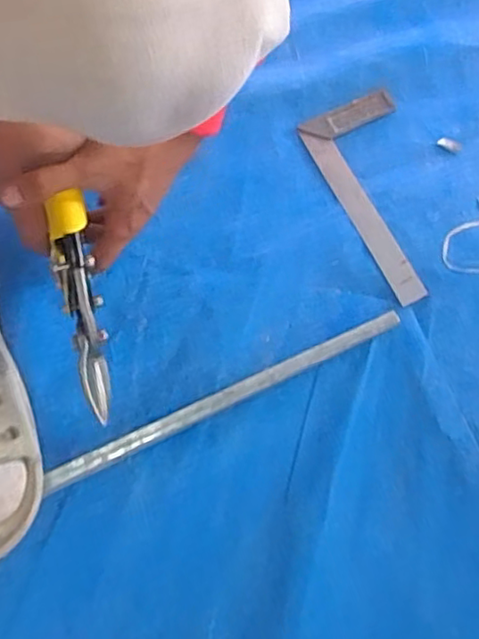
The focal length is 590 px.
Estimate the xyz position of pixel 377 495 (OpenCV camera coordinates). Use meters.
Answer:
(0.110, 0.130, 0.490)

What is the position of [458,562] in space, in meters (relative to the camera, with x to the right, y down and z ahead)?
(0.166, 0.175, 0.473)

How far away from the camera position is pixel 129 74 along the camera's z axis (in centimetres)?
19.4

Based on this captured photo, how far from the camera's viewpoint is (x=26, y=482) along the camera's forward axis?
45.9cm

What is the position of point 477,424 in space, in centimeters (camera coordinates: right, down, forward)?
(19.5, 8.2, 49.1)

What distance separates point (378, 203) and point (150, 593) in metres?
0.357

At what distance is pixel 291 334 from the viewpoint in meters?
0.518

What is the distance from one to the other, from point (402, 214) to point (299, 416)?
0.663 ft

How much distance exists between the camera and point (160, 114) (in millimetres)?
223

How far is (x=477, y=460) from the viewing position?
0.484 m

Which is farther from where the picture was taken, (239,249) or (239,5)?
(239,249)

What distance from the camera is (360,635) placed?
469 mm

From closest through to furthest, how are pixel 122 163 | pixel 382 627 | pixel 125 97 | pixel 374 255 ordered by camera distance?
pixel 125 97 < pixel 122 163 < pixel 382 627 < pixel 374 255

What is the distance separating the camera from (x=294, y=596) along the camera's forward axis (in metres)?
0.474

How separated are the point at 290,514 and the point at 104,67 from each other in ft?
1.259

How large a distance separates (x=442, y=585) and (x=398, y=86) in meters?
0.439

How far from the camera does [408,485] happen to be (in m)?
0.488

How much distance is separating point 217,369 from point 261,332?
0.046 meters

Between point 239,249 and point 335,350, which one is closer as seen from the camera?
point 335,350

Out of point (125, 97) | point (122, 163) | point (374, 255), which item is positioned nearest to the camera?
point (125, 97)

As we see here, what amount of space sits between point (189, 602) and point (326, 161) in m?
0.372

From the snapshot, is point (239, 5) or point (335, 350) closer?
point (239, 5)

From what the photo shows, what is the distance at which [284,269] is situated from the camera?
1.742ft
